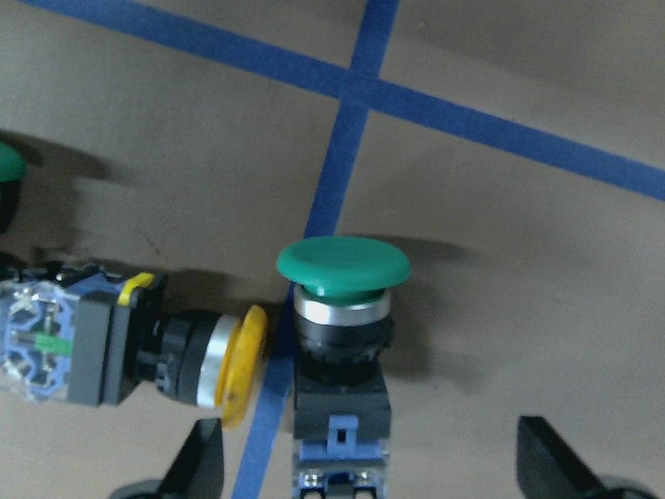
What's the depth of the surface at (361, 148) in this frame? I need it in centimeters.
16.3 centimeters.
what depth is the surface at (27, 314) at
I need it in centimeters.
14.2 centimeters.
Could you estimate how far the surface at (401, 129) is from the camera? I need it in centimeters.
16.2 centimeters.
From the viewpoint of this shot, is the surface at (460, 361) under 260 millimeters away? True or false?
True.
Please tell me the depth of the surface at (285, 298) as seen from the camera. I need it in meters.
0.172 meters.
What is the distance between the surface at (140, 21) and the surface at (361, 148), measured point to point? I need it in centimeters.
8.0 centimeters.
